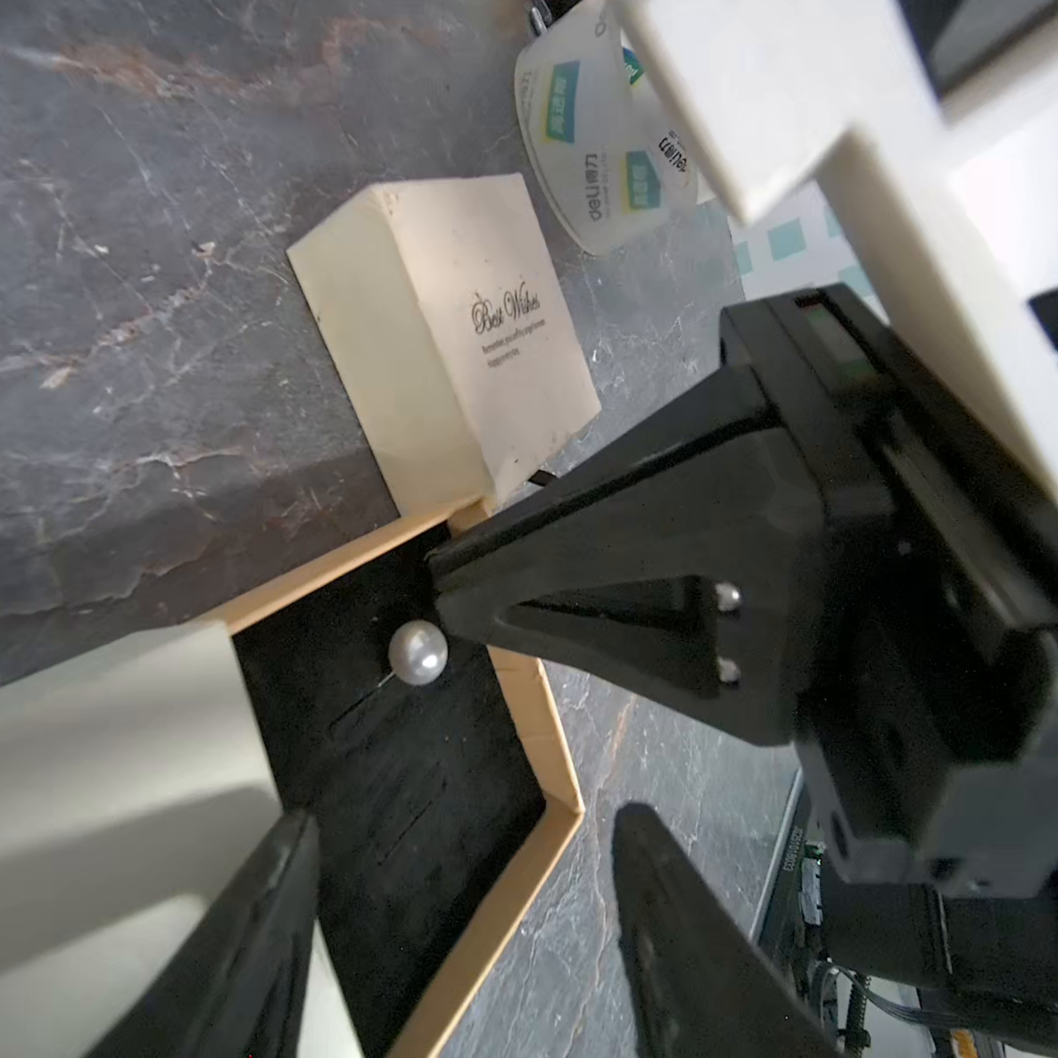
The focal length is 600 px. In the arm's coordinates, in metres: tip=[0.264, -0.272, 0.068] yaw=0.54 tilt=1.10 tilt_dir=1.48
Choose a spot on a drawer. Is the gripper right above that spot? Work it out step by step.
Drawer: at (413, 773)
Where the gripper would land: (322, 823)
Offset right in the image ~ 0.025 m
Offset up in the image ~ 0.007 m
Image right, in the arm's axes = (cos(yaw), sin(yaw)) = (cos(0.54), sin(0.54)) = (0.858, 0.514)
Image up, in the arm's axes = (-sin(yaw), cos(yaw)) = (-0.514, 0.858)
Move = offset right * image right + offset up * image up = 0.025 * (0.858, 0.514) + 0.007 * (-0.514, 0.858) = (0.018, 0.019) m
New position = tip + move = (0.264, -0.272) + (0.018, 0.019) = (0.282, -0.253) m
Distance to move = sqrt(0.018**2 + 0.019**2) = 0.026 m
Lined up (within 0.02 m)? 0.026 >= 0.02, so no
